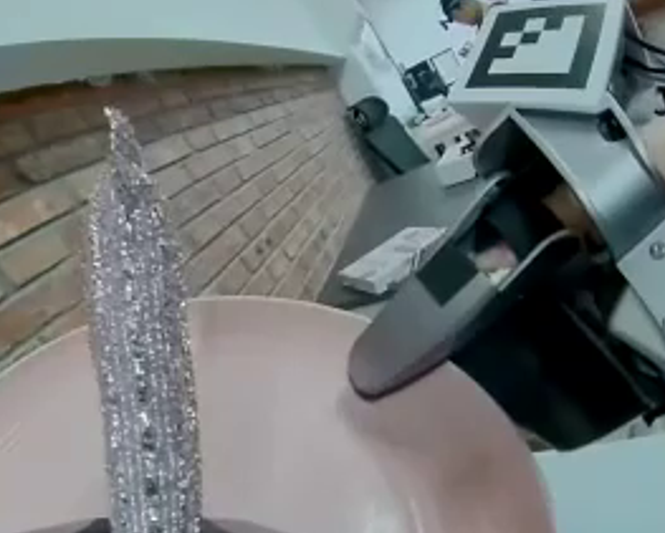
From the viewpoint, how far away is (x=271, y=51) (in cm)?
121.1

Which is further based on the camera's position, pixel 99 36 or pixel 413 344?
pixel 99 36

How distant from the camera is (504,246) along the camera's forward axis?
0.15m

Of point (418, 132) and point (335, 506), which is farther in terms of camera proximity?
point (418, 132)

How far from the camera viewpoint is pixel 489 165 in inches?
6.11

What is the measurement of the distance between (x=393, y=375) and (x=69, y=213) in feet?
1.65

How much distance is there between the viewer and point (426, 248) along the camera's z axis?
3.266ft

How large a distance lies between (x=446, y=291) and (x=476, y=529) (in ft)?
0.30

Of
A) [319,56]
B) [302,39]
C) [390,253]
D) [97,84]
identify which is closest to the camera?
[97,84]

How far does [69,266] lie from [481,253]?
0.48 metres

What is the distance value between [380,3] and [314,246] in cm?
441.4

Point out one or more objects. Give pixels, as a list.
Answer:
- scrubber (145, 375)

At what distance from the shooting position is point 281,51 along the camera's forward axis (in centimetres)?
129.3

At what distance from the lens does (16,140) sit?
41.0cm

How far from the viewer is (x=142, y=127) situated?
0.68m

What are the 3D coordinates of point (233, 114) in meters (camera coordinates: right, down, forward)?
(-0.247, -0.430, 1.046)

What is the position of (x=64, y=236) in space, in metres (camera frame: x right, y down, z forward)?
(-0.354, -0.055, 0.437)

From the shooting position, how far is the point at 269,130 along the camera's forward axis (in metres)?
1.23
